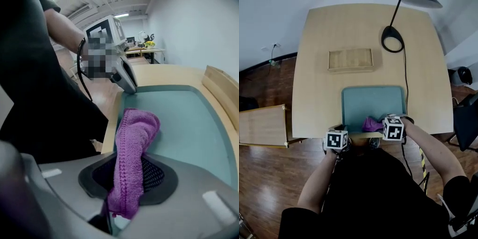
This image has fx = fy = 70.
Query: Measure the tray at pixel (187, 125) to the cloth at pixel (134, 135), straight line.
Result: Around 116 mm.
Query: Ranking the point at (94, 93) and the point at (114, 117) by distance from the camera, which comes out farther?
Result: The point at (94, 93).
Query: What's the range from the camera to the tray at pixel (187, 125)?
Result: Around 102 mm.
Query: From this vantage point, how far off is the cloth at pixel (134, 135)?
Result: Around 92 mm.
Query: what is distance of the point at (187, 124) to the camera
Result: Around 103 mm.
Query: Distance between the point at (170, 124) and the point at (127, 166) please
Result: Around 111 mm.
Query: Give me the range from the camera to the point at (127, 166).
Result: Around 73 mm.
